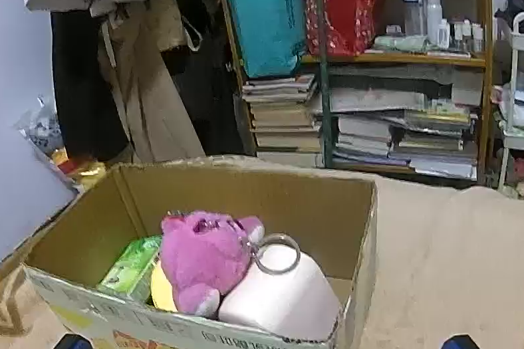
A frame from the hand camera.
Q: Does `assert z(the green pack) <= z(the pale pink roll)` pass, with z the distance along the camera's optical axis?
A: No
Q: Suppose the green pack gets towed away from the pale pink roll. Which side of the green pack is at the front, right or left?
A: Left
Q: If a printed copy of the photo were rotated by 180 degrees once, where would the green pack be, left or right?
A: Right
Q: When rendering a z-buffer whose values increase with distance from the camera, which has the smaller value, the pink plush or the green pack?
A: The pink plush
